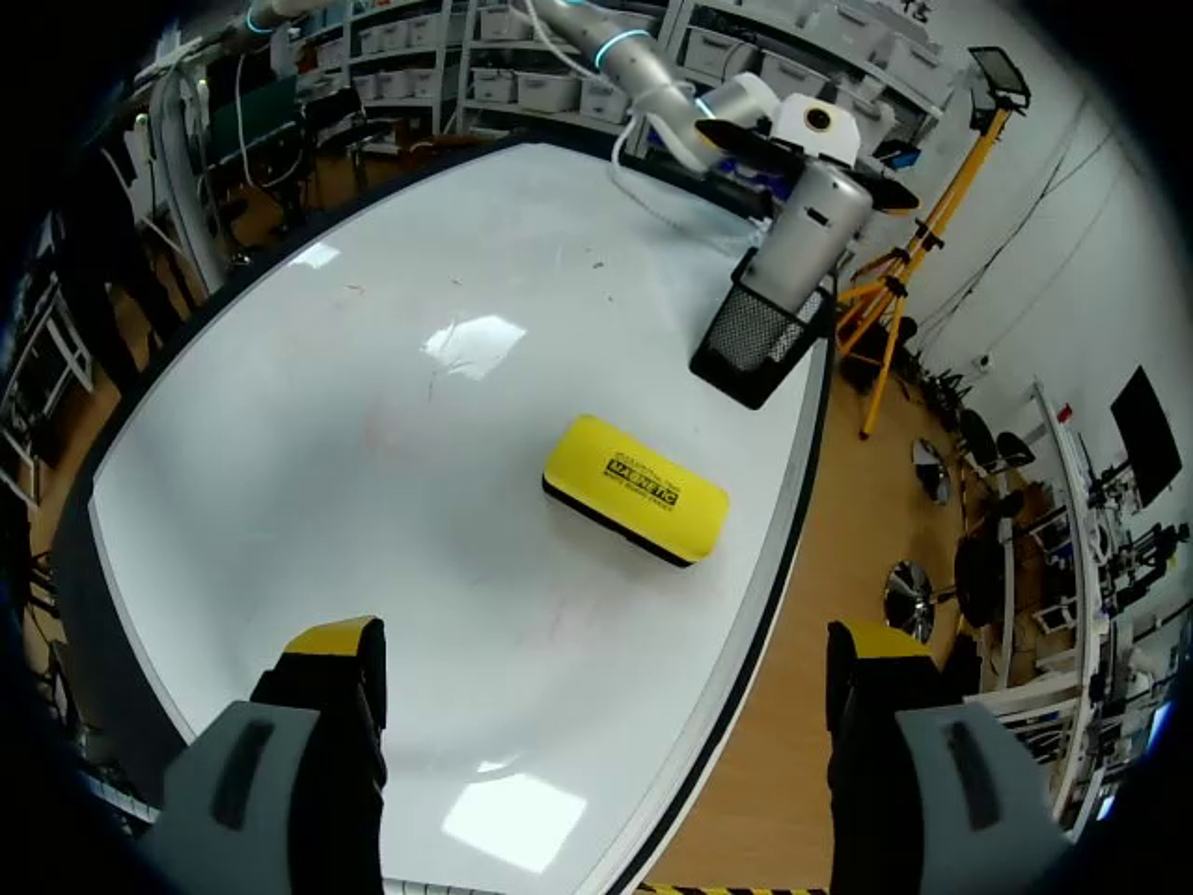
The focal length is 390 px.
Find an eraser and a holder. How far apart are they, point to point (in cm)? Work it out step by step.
Eraser: pixel (632, 489), depth ≈ 22.5 cm
Holder: pixel (757, 334), depth ≈ 26.2 cm
Gap in the image plane ≈ 14.3 cm
Depth gap = 26.2 − 22.5 = 3.7 cm
Distance = √(gap in the image plane² + depth gap²) = √(14.3² + 3.7²) = 14.8 cm
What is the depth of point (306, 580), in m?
0.179
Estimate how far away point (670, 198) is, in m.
0.506
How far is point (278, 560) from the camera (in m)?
0.179
